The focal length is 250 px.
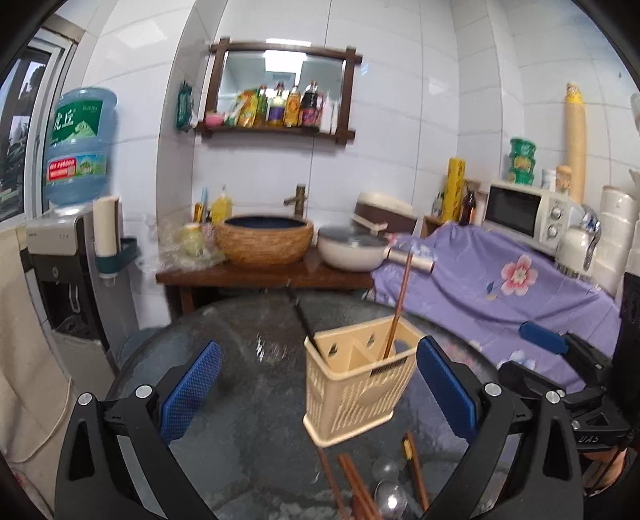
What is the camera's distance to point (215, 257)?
84.4cm

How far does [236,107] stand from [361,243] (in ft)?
2.723

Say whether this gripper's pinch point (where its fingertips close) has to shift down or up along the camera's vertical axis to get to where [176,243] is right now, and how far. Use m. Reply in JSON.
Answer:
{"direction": "up", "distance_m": 0.126}

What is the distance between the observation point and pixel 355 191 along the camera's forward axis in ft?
4.053

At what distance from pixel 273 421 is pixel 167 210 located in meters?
0.855

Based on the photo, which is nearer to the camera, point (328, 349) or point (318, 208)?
point (328, 349)

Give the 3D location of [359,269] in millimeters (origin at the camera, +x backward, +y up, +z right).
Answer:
(-901, 1, 148)

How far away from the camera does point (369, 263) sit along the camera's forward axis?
0.888 meters

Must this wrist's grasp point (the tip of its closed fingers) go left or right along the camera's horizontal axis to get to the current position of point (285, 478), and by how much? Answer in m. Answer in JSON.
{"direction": "left", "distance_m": 0.043}

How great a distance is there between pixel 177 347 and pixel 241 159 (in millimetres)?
950

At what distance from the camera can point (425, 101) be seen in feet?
3.591

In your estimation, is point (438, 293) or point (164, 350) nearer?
point (164, 350)

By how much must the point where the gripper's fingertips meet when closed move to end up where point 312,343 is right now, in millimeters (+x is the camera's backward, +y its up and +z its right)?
(-135, -48, -7)

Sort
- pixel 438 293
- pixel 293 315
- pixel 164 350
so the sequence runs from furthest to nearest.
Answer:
pixel 438 293, pixel 293 315, pixel 164 350

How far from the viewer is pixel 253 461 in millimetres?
241

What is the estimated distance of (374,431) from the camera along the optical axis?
30.7 cm

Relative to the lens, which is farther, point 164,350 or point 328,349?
point 164,350

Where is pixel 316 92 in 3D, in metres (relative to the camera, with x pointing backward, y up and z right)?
(-0.916, 0.813, -0.015)

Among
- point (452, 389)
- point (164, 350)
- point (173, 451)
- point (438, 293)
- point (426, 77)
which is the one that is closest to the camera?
point (452, 389)

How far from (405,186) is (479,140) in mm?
553

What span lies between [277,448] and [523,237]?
3.631ft

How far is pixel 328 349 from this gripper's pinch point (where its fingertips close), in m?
0.174

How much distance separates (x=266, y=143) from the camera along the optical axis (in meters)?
1.066

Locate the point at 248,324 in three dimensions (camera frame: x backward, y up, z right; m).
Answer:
(-0.551, -0.129, -0.166)

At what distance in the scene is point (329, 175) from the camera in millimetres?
1182

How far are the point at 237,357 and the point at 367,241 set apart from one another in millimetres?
629

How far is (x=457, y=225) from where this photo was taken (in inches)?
42.40
